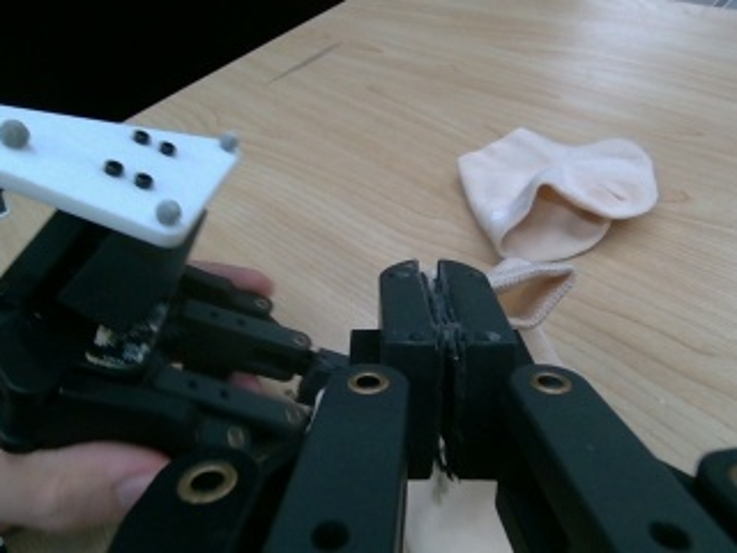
(1) Range to the flat white three-cornered plate located at x=74, y=162 in centimetres?
Solution: 10.6 cm.
(2) Estimate the camera's range to the crumpled peach-coloured knitted cloth sock located at x=558, y=197. (Unit: centimetres)
Solution: 26.1 cm.
(3) Tell me whether the spot at pixel x=252, y=111 is closer to the camera than the spot at pixel x=141, y=220.
Solution: No.
(4) whether the spot at pixel x=560, y=376 is farther from the viewer than the spot at pixel x=201, y=510
Solution: Yes.
(5) Is the spot at pixel x=625, y=452 or is the spot at pixel x=38, y=155 the farther one from the camera?
Solution: The spot at pixel x=38, y=155.
(6) depth from camera for the spot at pixel x=565, y=372
(Unit: centimetres)
Solution: 7.3 cm.
(7) need distance the spot at pixel x=141, y=220 to the flat white three-cornered plate located at x=74, y=162
(Unit: centimetres)
Solution: 1.7 cm.
